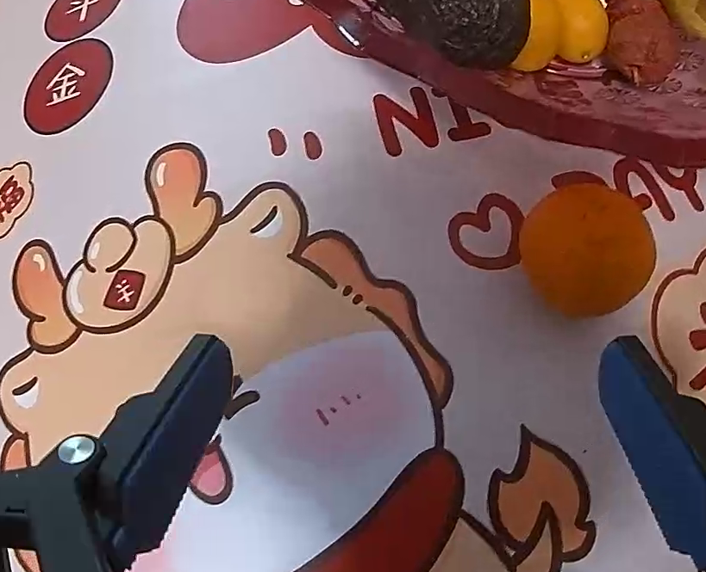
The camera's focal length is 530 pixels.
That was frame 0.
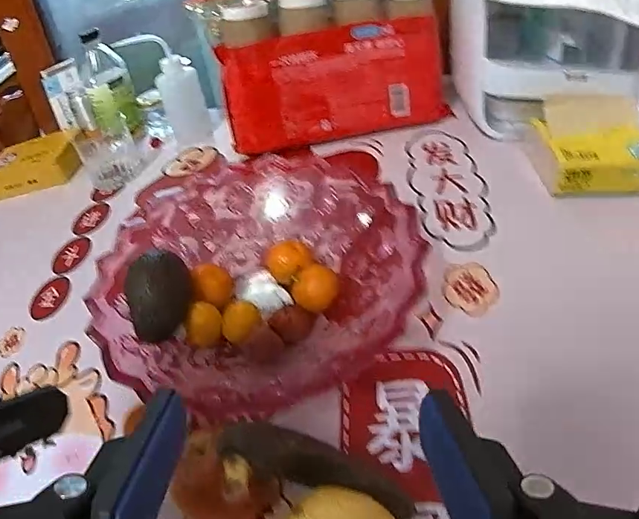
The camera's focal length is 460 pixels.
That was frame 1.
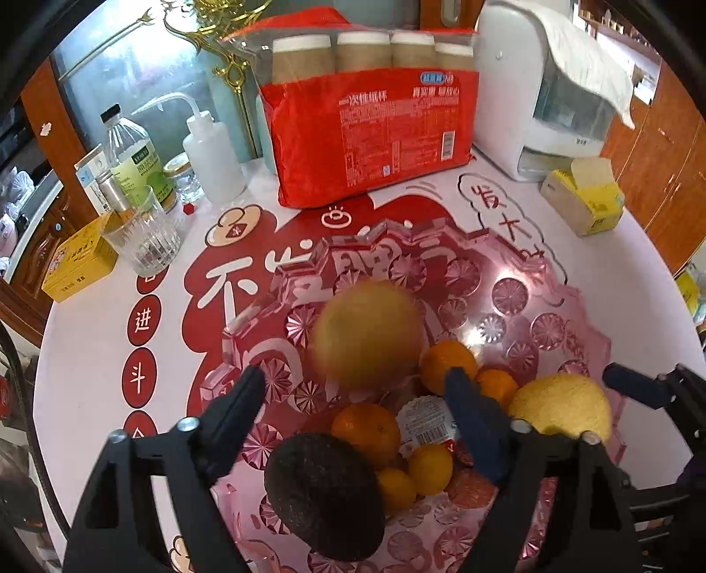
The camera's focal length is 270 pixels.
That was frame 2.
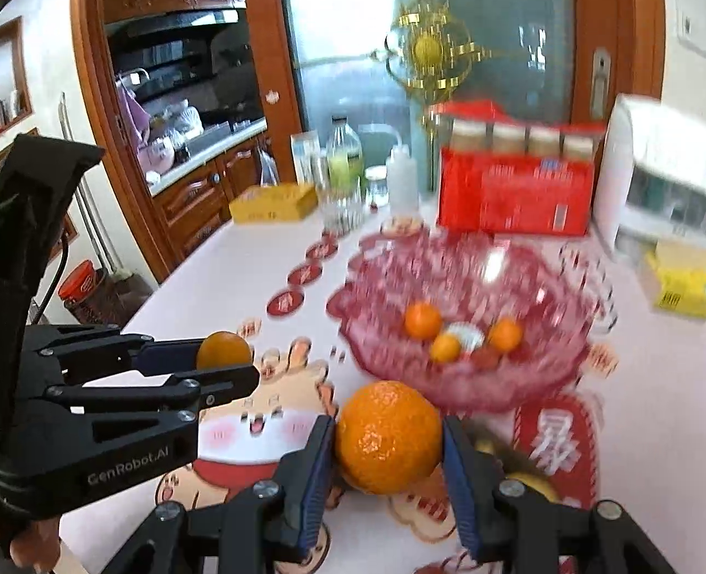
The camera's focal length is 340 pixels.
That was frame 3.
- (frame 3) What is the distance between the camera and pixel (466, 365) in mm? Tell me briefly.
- Roughly 354 mm from the viewpoint.
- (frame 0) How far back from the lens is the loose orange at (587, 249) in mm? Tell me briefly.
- Roughly 145 mm from the viewpoint.
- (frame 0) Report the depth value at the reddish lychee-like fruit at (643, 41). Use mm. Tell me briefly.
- Close to 176 mm.
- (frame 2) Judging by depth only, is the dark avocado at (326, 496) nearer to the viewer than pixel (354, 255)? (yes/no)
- Yes
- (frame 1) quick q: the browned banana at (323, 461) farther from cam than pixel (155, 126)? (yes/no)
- No
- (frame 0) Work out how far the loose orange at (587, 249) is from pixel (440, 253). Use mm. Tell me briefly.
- Roughly 56 mm.
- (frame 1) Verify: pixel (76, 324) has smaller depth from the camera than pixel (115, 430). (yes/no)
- No
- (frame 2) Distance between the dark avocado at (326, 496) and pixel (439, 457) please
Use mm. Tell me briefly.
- About 82 mm.
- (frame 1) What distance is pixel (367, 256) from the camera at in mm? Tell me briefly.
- Estimated at 387 mm.
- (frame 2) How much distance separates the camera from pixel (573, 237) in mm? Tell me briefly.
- About 278 mm.
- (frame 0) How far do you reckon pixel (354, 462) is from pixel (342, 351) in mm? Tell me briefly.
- 37 mm
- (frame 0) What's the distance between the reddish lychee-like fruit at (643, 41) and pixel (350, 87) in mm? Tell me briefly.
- 127 mm or so.
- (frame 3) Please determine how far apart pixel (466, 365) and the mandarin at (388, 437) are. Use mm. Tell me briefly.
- Just about 284 mm.
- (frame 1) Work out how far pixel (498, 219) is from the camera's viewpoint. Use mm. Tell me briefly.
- 446 mm.
